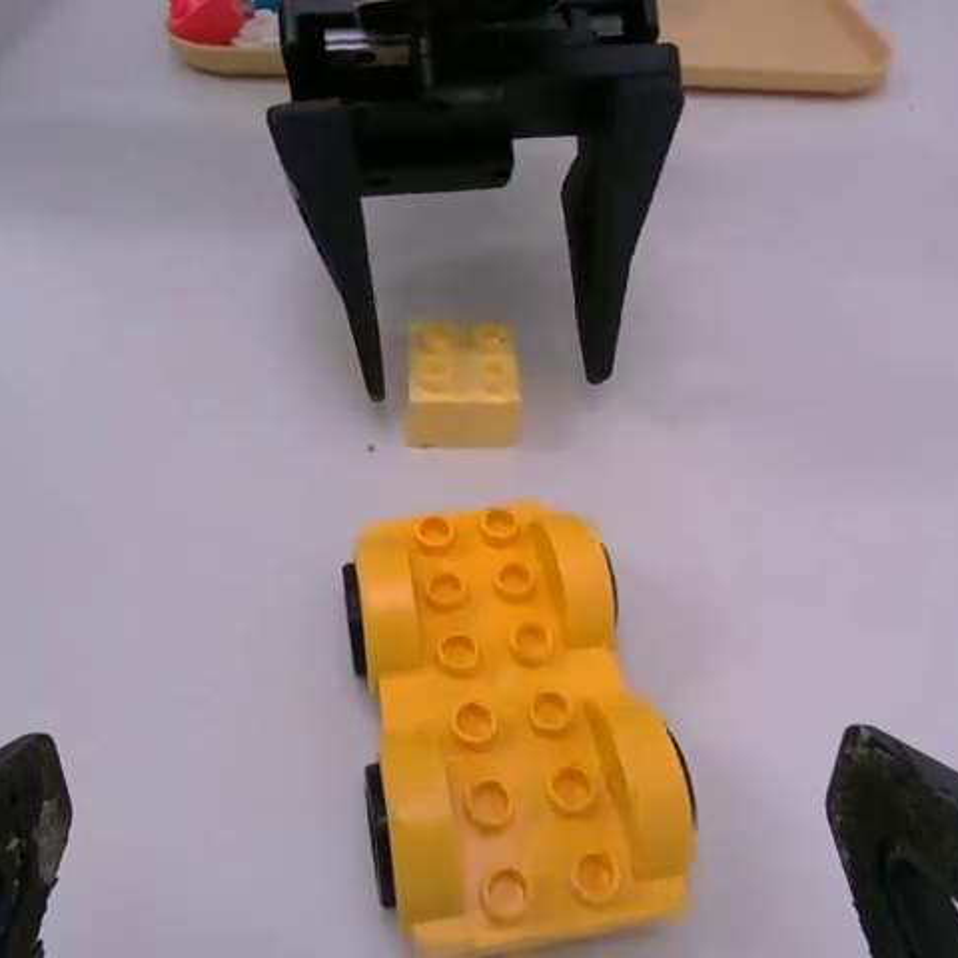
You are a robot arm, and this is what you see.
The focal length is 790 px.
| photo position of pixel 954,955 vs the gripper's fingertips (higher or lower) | lower |
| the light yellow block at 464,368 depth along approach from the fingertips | 15.6cm |
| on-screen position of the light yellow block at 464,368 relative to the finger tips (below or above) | above |
